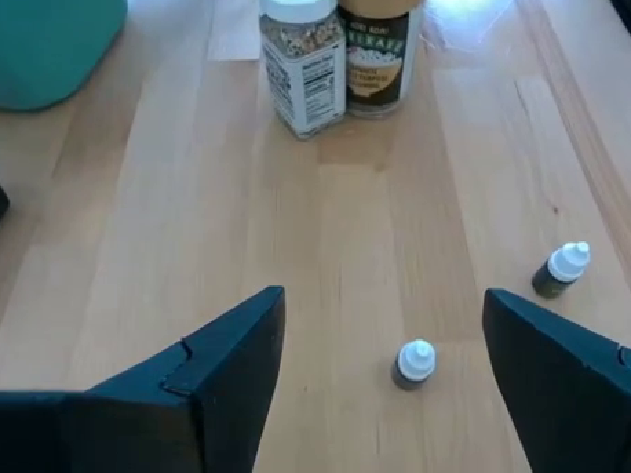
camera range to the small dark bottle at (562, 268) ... 24.1 cm
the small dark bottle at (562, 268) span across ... 1.9 cm
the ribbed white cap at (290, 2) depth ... 24.0 cm
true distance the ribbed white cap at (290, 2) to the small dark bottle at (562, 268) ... 20.7 cm
